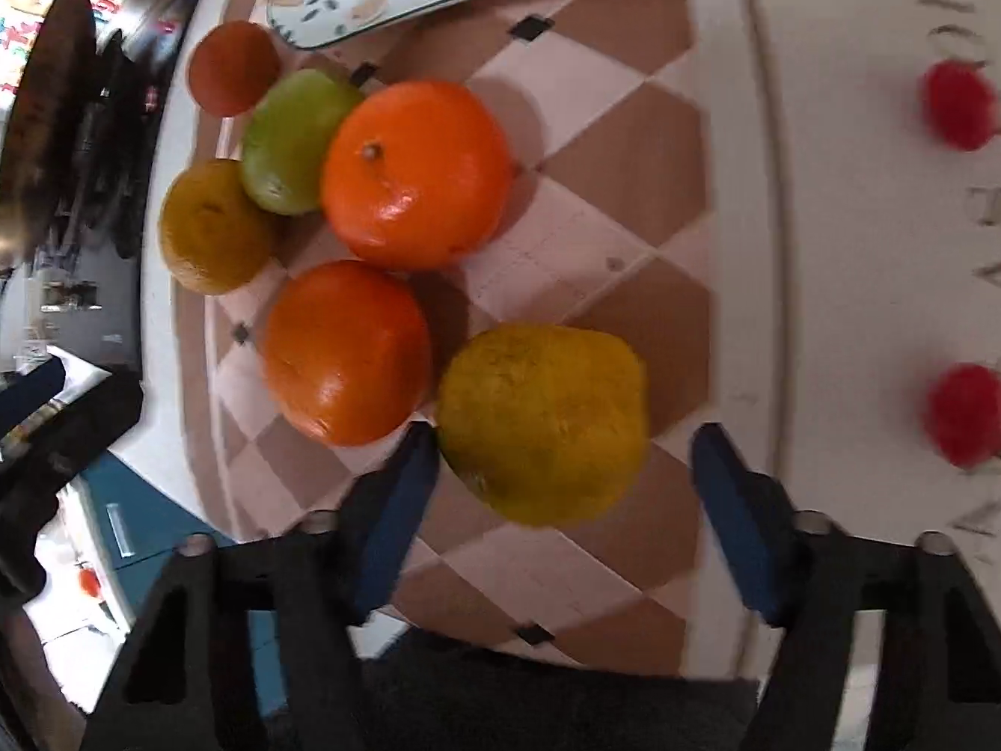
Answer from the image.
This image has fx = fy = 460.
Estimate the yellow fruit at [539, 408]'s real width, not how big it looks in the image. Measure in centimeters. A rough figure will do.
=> 5 cm
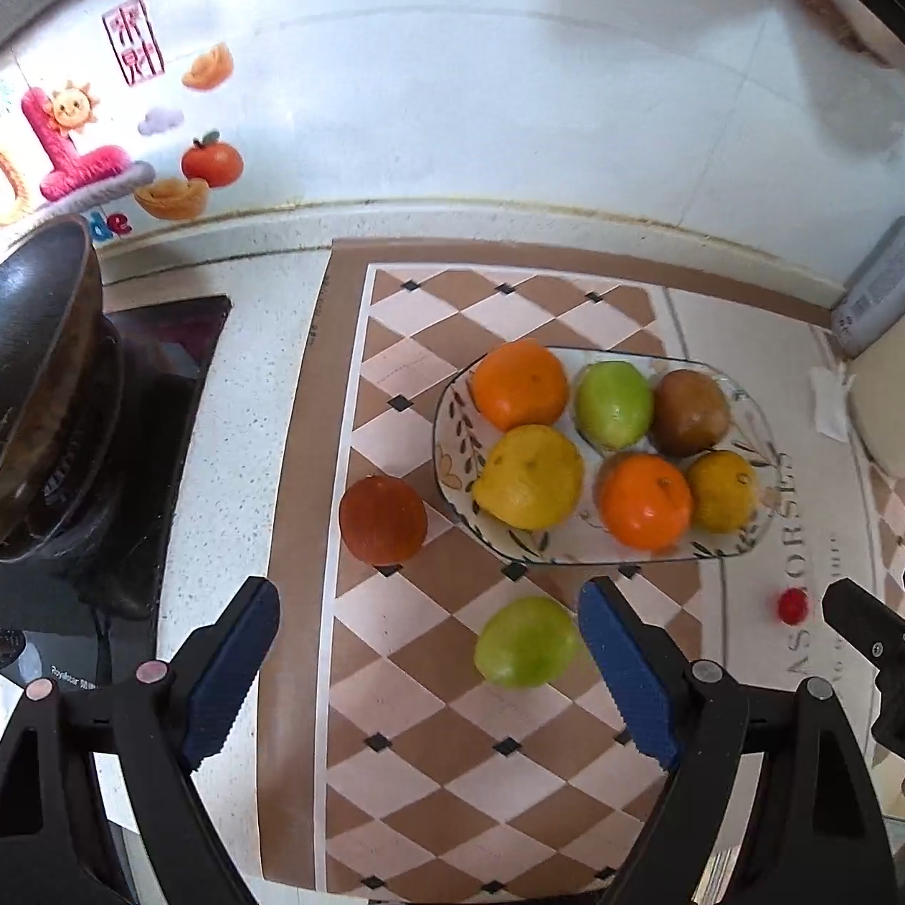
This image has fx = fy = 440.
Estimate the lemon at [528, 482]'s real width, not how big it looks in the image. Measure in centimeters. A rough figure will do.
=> 6 cm
